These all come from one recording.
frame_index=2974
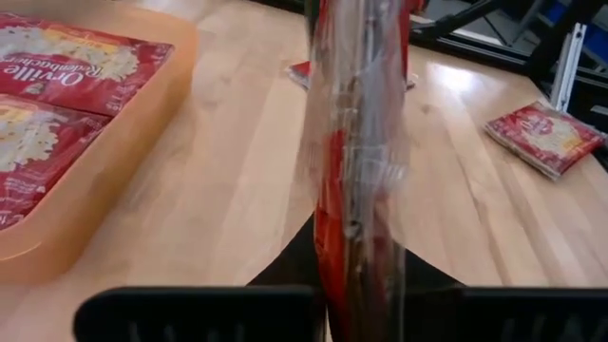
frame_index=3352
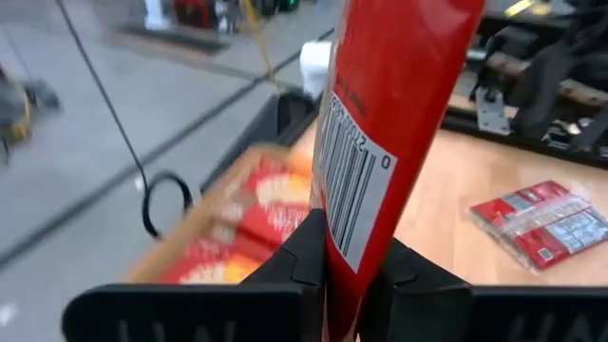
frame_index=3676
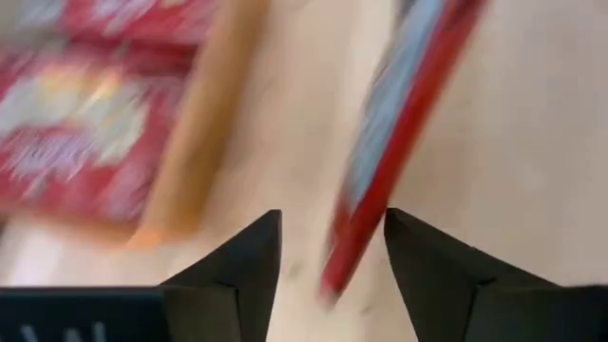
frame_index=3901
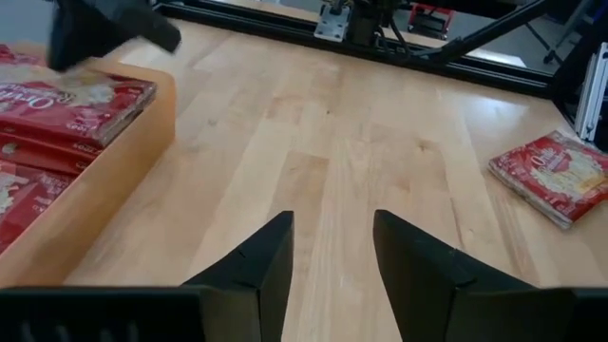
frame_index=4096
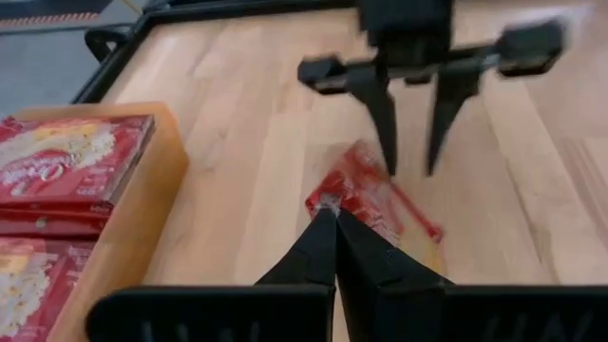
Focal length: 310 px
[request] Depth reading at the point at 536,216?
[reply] 24.6 centimeters
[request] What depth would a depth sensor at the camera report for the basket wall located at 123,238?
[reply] 23.5 centimeters
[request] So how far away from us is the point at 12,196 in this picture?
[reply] 24.4 centimeters
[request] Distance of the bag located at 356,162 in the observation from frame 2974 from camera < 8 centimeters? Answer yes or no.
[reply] Yes
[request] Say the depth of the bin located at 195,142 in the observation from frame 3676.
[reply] 19.5 centimeters
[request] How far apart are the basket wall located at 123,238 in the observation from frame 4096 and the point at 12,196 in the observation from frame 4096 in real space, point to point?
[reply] 10.0 centimeters
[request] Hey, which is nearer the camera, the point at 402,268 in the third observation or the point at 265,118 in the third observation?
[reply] The point at 402,268 in the third observation
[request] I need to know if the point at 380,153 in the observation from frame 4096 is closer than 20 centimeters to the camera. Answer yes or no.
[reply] No
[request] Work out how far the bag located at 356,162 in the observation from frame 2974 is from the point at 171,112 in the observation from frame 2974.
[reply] 27.1 centimeters
